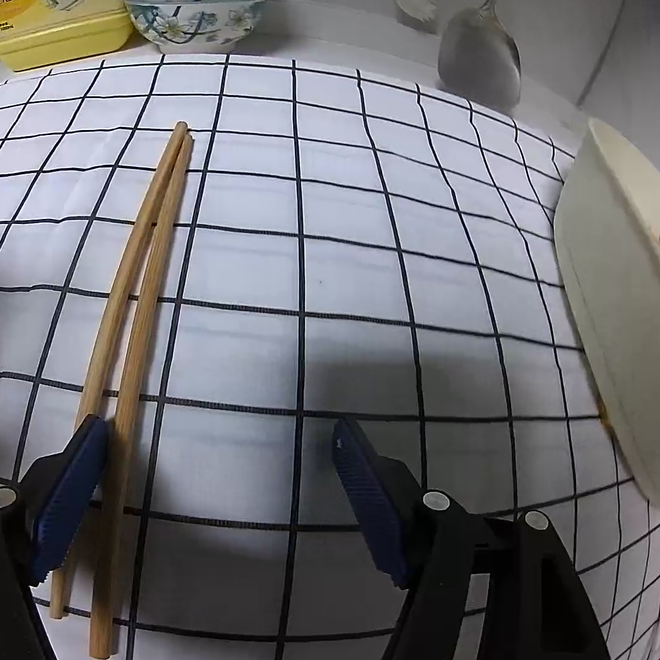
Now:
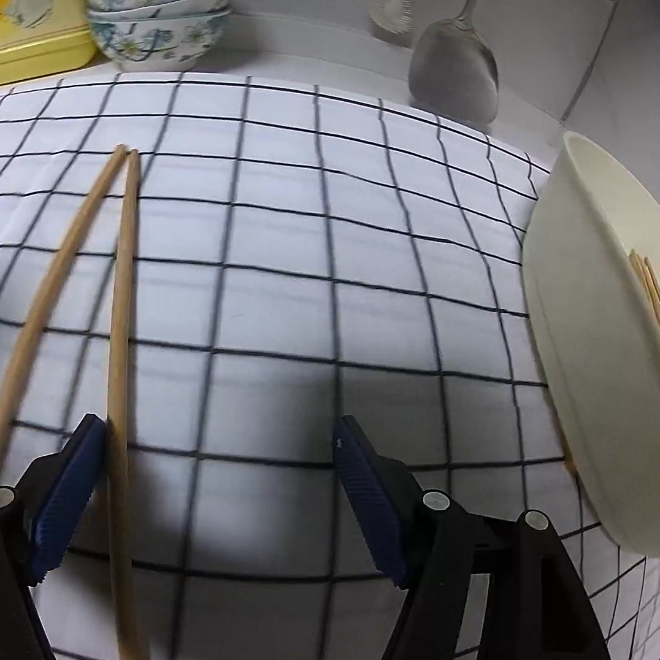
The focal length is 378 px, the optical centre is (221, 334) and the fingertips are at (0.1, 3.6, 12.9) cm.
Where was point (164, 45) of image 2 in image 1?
[208, 27]
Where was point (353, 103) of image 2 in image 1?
[393, 88]
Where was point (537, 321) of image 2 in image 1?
[573, 292]
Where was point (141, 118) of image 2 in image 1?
[195, 97]
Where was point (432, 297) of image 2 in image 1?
[483, 267]
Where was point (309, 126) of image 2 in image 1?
[355, 108]
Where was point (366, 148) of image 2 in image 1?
[409, 130]
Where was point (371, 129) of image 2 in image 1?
[411, 112]
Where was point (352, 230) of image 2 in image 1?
[408, 205]
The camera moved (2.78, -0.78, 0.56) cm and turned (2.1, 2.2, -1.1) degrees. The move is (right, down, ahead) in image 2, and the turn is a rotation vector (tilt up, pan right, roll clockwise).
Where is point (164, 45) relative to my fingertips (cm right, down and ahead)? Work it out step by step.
In image 1: (208, 27)
Lens distortion: too large to triangulate
Depth by eye ≈ 21.5 cm
Right of the camera ≈ -4.1 cm
Down from the camera ≈ -21.2 cm
From the fingertips = (right, down, depth) - fingertips = (-4.1, -21.2, 21.5) - (0.1, 3.6, 12.9) = (-4.2, -24.8, 8.6) cm
Would the fingertips close on that exact spot? no
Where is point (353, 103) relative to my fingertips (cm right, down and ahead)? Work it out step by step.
In image 1: (393, 88)
Lens distortion: too large to triangulate
Depth by eye ≈ 21.5 cm
Right of the camera ≈ 9.2 cm
Down from the camera ≈ -16.0 cm
From the fingertips = (right, down, depth) - fingertips = (9.2, -16.0, 21.5) - (0.1, 3.6, 12.9) = (9.1, -19.6, 8.6) cm
Would the fingertips close on that exact spot? no
